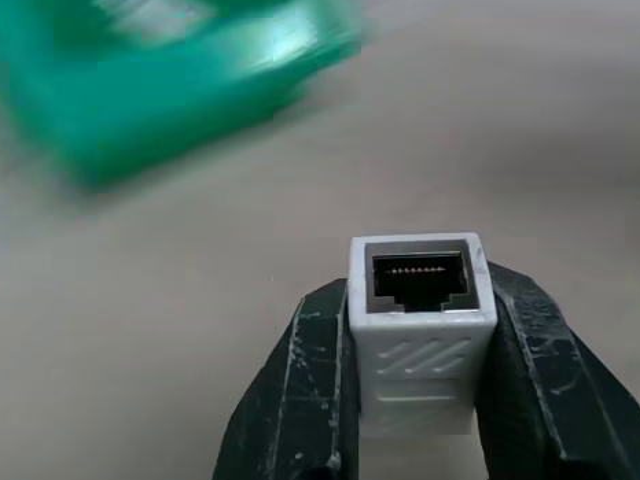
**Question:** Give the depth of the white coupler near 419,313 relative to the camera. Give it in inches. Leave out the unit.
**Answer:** 3.0

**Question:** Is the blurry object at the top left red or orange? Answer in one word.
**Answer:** Green

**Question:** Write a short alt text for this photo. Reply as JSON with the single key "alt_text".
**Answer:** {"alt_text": "A white network coupler held between two scuffed dark gripper fingers, with a blurry green object in the background"}

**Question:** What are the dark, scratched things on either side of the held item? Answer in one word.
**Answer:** Fingers

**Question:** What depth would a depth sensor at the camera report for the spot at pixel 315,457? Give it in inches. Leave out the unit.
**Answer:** 2.3

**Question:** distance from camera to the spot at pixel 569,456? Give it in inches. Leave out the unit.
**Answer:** 2.1

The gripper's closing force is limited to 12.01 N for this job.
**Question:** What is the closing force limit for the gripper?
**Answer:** The closing force is limited to 12.01 N.

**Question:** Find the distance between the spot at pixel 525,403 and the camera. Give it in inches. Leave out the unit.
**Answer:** 2.4

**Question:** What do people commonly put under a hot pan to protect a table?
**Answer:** A trivet

